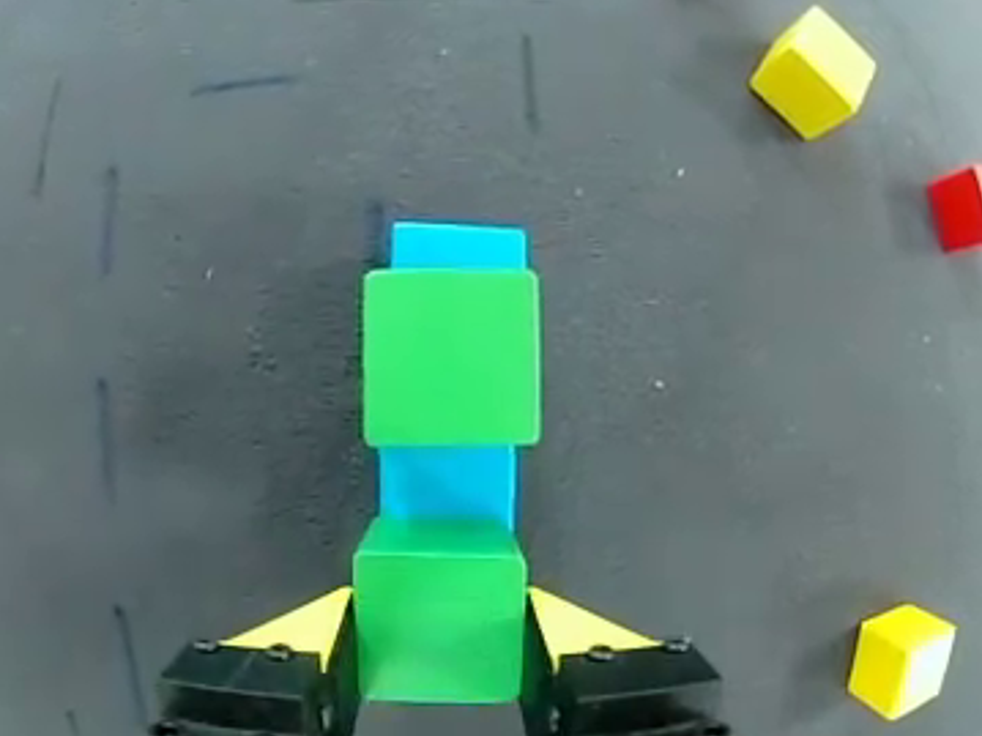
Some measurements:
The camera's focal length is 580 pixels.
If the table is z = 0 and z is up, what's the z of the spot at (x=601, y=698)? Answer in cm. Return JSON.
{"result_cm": 9}
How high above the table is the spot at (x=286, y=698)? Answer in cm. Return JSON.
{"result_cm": 9}
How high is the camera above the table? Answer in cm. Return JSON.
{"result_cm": 16}
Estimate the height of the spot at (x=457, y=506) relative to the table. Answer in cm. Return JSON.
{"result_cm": 3}
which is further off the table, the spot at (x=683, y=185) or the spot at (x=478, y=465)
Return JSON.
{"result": "spot at (x=478, y=465)"}
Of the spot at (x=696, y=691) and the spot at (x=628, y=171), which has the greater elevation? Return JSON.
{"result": "spot at (x=696, y=691)"}
